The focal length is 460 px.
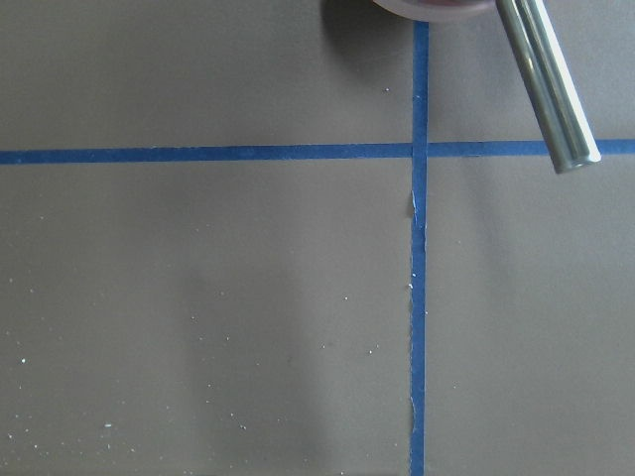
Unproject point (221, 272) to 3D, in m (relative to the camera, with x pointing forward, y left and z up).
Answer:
(0.334, 0.071, -0.026)

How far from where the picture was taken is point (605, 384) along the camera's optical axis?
0.326 metres

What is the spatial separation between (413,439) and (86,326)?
10.08 inches

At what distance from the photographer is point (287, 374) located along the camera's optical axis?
33.7cm

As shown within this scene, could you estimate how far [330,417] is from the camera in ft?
1.110

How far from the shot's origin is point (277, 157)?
325 mm

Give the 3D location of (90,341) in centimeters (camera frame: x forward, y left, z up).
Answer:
(34.3, 17.1, -7.9)

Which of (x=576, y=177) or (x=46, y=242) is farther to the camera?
(x=46, y=242)

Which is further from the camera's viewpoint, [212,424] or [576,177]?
[212,424]

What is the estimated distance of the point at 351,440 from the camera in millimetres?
339

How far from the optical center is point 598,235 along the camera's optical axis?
31.9cm

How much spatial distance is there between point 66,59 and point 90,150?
2.59 inches

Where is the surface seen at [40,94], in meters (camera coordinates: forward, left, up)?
(0.330, 0.201, 0.102)

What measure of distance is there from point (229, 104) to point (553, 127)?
210 millimetres

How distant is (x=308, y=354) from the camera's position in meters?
0.335

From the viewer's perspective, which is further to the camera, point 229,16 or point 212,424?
point 212,424

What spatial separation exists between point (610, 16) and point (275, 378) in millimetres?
343

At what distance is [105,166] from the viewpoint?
332mm

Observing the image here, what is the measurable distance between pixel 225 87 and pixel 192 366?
0.204m

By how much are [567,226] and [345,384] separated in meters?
0.192

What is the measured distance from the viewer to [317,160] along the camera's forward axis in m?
0.324
